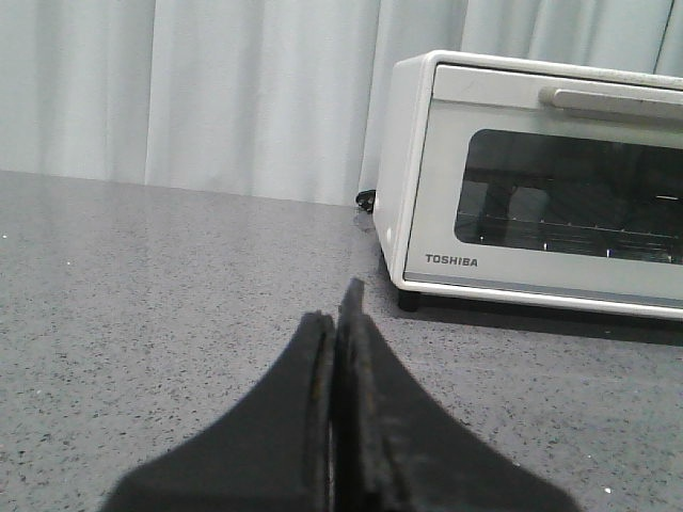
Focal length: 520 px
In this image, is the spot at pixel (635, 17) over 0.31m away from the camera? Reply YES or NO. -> YES.
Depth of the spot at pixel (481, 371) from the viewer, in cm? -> 35.6cm.
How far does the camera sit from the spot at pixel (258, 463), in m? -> 0.061m.
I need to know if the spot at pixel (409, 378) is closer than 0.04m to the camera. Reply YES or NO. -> NO.
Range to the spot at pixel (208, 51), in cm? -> 71.8cm.
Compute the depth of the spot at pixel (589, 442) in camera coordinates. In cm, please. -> 29.3cm.
